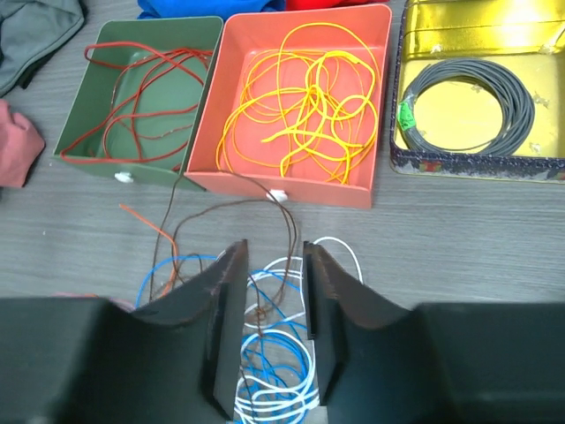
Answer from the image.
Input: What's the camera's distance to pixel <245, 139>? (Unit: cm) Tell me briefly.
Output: Roughly 40.9 centimetres.
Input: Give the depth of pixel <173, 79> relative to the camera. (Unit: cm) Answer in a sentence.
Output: I'd estimate 46.7 centimetres.
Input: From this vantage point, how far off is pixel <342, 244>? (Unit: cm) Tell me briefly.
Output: Close to 34.9 centimetres.
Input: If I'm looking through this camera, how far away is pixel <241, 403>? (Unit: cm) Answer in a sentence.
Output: Pixel <241, 403> sits about 32.6 centimetres away.
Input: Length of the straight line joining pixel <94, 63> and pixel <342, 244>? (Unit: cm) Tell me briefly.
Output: Close to 38.9 centimetres.
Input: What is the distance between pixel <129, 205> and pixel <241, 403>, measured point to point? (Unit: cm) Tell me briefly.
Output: 26.8 centimetres
